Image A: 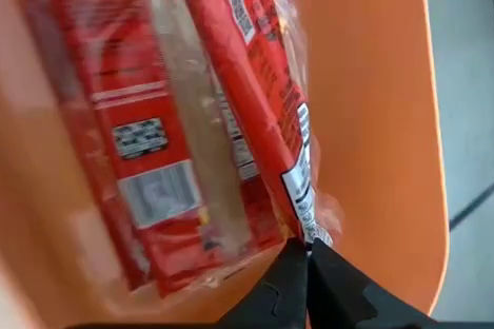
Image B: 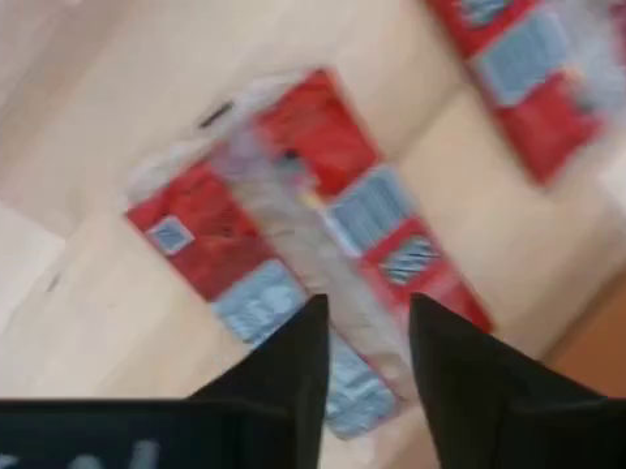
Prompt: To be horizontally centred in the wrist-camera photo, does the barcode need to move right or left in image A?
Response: Right.

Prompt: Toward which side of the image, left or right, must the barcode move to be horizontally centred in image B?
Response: Left.

